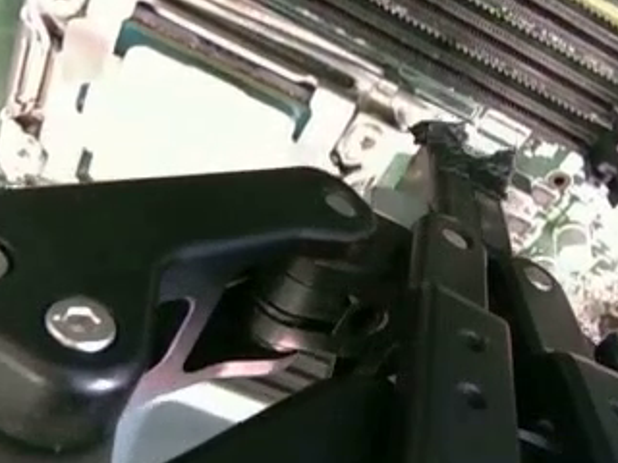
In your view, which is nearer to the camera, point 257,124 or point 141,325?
point 141,325

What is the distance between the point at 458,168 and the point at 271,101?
0.146 ft

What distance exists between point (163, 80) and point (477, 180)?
6.9 centimetres

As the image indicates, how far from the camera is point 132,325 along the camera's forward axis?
77mm

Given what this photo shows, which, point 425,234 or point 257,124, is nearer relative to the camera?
point 425,234

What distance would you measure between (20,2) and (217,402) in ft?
0.433

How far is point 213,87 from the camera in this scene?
164 mm

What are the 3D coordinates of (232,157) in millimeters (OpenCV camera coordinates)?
(-17, -17, 176)

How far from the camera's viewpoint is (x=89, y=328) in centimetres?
7.5

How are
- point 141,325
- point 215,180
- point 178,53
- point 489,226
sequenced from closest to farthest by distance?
point 141,325 < point 215,180 < point 489,226 < point 178,53

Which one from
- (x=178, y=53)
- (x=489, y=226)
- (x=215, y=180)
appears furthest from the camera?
(x=178, y=53)

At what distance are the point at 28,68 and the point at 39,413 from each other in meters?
0.120

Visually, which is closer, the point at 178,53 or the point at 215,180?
the point at 215,180

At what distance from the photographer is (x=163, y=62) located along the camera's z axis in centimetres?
16.2

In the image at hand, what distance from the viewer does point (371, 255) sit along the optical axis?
0.372 ft

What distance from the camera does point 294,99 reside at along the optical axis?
16.7 cm

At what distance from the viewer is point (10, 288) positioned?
7.5 centimetres

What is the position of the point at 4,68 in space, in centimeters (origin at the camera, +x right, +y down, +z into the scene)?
(-6.8, -3.7, 18.1)

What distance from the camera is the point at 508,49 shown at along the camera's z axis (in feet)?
0.494

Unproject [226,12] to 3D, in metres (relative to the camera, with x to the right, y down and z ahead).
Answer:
(-0.016, -0.044, 0.158)

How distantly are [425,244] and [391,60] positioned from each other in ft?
0.192

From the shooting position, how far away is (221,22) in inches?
6.26

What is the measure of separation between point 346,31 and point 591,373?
0.091 meters
